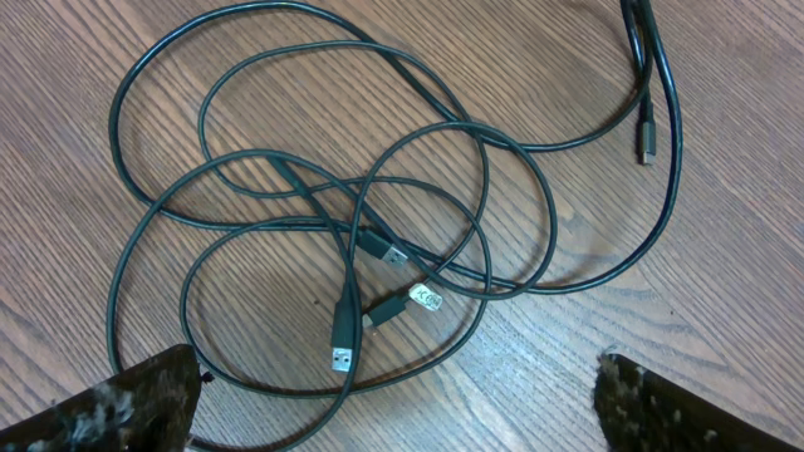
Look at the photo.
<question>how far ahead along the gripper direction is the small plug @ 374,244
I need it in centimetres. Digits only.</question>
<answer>14.1</answer>
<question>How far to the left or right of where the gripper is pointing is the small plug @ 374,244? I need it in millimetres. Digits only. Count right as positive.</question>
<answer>-16</answer>
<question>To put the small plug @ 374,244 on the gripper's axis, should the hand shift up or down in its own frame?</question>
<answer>down</answer>
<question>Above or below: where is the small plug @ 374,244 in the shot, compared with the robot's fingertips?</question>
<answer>above</answer>
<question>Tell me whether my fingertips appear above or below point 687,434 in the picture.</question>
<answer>above</answer>
